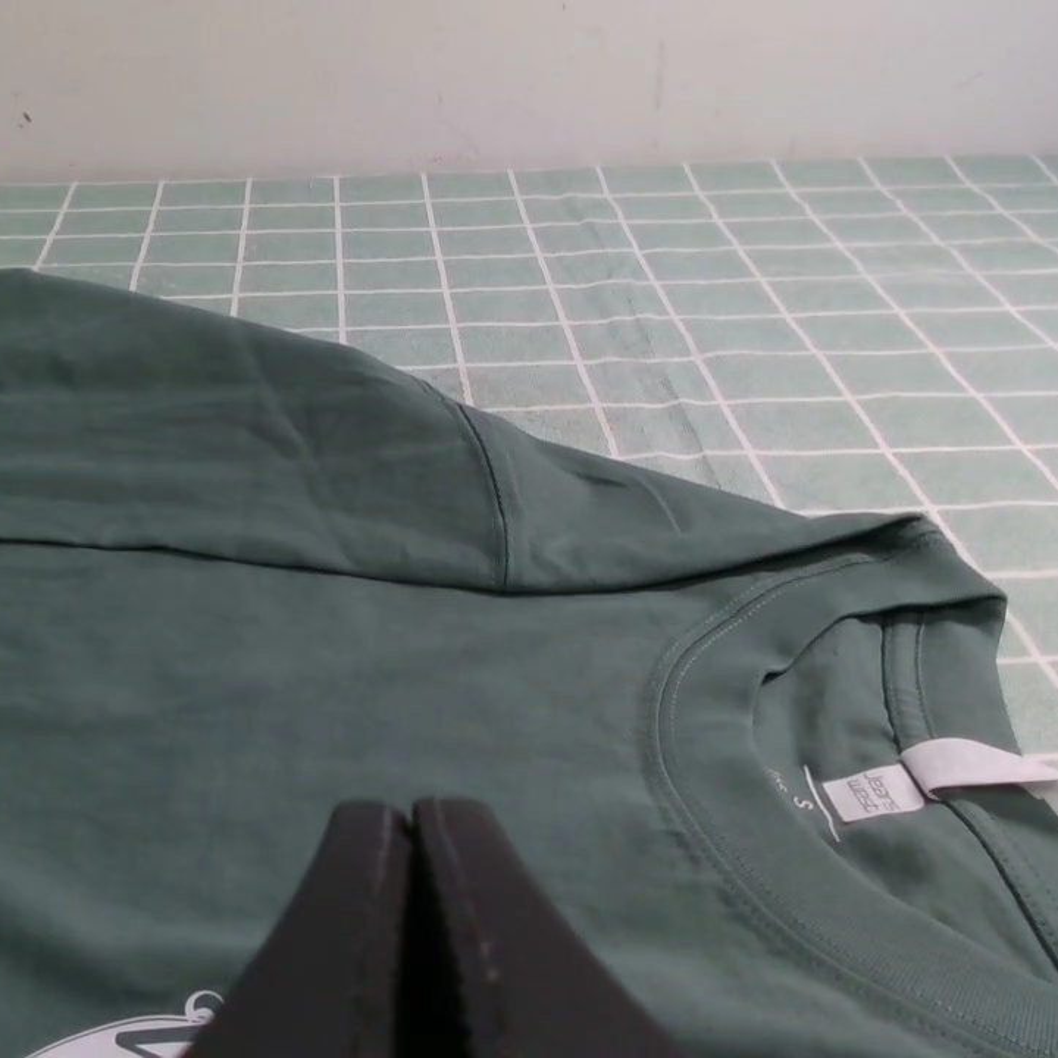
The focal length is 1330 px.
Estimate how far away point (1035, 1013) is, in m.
0.277
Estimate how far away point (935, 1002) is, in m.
0.279
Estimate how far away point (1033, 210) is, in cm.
67.4
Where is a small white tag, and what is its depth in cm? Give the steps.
Pixel: (877, 791)
Opposite edges: (830, 804), (916, 784)
Size in pixels = sqrt((916 - 830)^2 + (804 - 784)^2) = 88 px
Actual size: about 2.2 cm
Distance from the camera = focal length * actual size / size in pixels = 1330 * 2.2 / 88 = 33.3 cm
